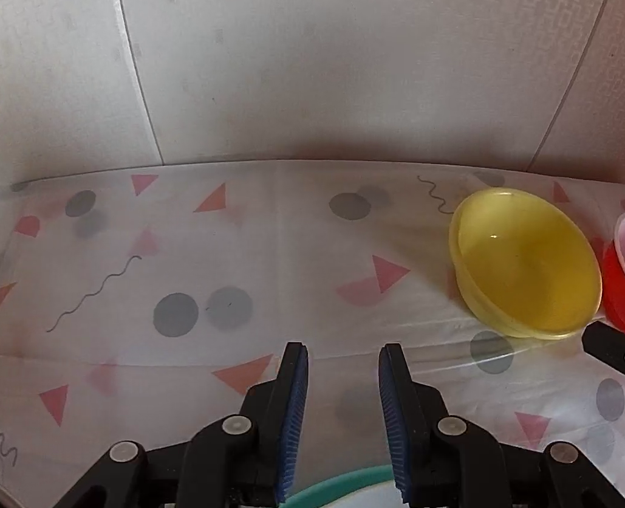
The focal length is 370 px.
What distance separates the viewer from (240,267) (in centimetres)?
24.7

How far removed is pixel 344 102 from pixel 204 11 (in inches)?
5.37

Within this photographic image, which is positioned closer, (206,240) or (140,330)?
(140,330)

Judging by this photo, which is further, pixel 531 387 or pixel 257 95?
pixel 257 95

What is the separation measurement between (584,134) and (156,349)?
46.8 cm

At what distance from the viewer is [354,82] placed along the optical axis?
10.82 inches

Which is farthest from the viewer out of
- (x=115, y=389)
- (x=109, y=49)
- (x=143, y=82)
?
(x=143, y=82)

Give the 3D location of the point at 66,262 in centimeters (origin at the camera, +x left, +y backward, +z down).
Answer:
(19.1, -24.4, 0.6)

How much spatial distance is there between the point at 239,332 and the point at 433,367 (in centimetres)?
11.9

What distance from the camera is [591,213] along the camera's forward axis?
0.286 meters

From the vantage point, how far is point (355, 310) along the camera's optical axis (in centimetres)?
23.0

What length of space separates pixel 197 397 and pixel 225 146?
0.211 metres

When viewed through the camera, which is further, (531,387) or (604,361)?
(531,387)

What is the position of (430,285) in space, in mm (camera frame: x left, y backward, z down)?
(-79, -242, 21)

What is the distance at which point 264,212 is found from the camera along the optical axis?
0.275 metres

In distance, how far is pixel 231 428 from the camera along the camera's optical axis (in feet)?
0.237

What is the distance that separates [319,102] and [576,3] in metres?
0.249

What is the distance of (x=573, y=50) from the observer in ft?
0.804

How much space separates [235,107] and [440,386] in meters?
0.253

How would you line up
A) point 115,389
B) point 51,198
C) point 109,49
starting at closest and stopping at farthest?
point 115,389 < point 109,49 < point 51,198

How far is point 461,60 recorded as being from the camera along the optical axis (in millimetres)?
261

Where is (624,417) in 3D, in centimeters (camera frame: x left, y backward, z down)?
(-21.8, -17.6, 11.8)

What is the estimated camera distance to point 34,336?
20.8 centimetres
